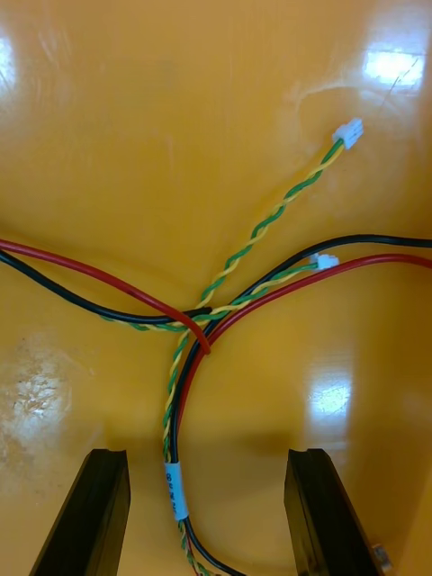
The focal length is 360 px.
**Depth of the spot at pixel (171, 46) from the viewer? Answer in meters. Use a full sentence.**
Along the camera's viewing axis, the spot at pixel (171, 46) is 0.071 meters out.

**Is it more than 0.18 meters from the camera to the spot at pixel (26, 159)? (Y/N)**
N

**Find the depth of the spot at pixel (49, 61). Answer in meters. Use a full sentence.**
The z-distance from the camera to the spot at pixel (49, 61) is 0.071 meters.

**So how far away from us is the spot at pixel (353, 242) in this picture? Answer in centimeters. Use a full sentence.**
In this image, the depth of the spot at pixel (353, 242) is roughly 8.7 centimeters.

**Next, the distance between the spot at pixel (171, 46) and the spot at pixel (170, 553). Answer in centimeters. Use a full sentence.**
The vector from the spot at pixel (171, 46) to the spot at pixel (170, 553) has a length of 15.3 centimeters.

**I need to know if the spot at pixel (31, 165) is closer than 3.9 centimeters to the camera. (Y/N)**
N

